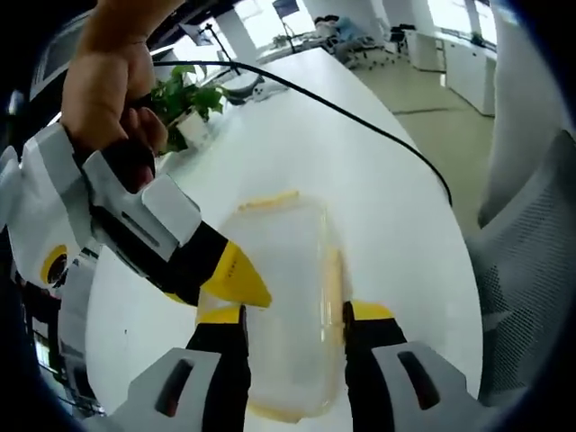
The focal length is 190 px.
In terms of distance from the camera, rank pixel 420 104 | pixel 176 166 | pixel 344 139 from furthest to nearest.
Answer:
1. pixel 420 104
2. pixel 176 166
3. pixel 344 139

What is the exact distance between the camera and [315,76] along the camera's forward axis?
56.7 cm

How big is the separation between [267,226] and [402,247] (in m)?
0.170

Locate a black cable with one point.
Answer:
(360,121)

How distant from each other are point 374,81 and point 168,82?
2838 millimetres

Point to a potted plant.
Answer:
[184, 99]

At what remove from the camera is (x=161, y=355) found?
0.628ft

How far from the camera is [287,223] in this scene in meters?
0.245

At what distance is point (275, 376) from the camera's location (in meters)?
0.144

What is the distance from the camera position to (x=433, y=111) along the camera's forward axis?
1.393 metres

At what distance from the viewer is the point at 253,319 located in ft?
0.621

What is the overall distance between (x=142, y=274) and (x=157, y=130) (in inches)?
4.46

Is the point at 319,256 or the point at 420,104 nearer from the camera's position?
the point at 319,256

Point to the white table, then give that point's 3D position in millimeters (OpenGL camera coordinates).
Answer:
[378,180], at (113, 48, -230)

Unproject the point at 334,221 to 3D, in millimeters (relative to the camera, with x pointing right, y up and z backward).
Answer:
(49, -6, -222)

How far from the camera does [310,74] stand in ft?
1.986

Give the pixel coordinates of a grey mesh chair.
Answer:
(531, 261)

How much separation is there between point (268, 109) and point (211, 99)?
17.4 cm

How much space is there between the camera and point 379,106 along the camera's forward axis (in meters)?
0.324

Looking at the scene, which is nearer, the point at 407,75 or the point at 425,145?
the point at 425,145

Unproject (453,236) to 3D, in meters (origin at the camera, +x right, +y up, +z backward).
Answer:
(0.176, -0.021, -0.153)
